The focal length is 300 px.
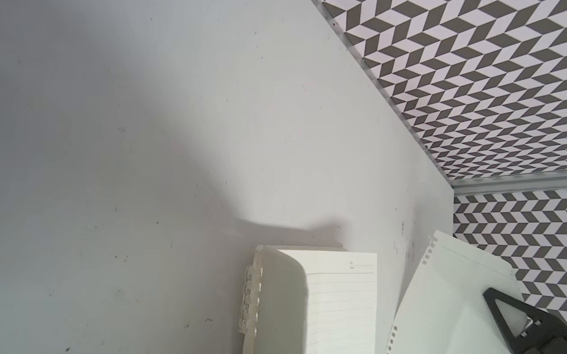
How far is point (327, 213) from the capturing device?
0.335 metres

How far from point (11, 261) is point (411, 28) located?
426mm

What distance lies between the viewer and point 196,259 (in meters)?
0.206

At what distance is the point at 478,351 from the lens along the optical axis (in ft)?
1.293

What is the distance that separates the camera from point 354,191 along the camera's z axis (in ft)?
1.264

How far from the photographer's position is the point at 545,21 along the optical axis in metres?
0.351

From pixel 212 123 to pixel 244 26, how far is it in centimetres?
9.5

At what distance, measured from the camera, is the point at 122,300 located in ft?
0.549

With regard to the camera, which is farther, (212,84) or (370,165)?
(370,165)

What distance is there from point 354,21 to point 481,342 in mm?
419

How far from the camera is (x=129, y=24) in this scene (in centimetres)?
19.3

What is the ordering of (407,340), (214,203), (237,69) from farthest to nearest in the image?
(407,340)
(237,69)
(214,203)

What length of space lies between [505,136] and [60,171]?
666 mm

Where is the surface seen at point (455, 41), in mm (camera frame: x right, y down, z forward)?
(214, -158, 393)

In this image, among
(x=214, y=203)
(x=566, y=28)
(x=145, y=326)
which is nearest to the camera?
(x=145, y=326)

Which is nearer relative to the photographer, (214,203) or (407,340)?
(214,203)

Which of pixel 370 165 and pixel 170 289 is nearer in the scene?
pixel 170 289

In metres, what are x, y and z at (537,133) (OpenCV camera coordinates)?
(0.447, -0.071, 0.548)

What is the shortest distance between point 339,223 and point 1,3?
31.5 cm

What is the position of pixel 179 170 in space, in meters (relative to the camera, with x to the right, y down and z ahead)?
(-0.070, -0.003, 0.205)

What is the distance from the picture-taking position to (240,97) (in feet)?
0.830

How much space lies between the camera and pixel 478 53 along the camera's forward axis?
40.4cm

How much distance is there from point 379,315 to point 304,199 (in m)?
0.222
